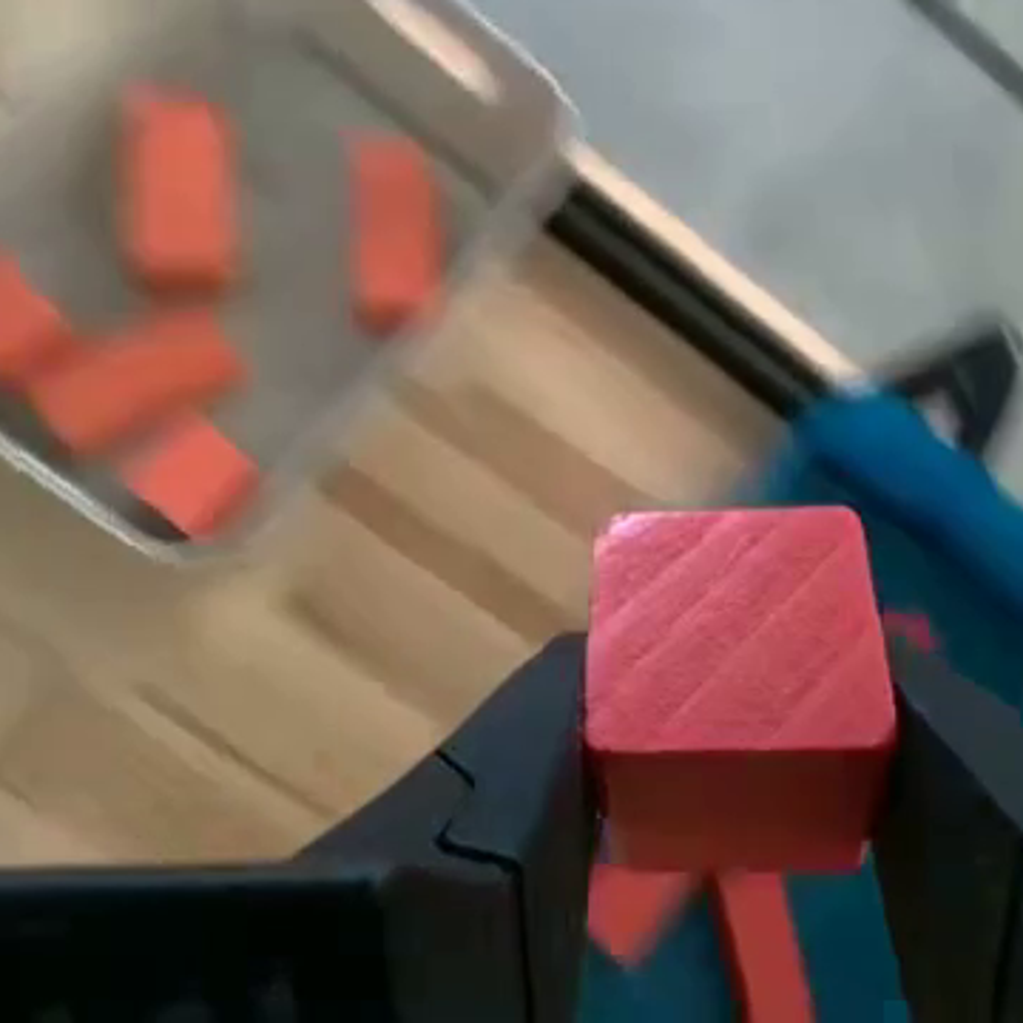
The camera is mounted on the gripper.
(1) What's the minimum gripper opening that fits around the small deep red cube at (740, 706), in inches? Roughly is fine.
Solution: Around 1 in.
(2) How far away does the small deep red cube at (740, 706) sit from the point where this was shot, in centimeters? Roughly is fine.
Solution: Around 9 cm.
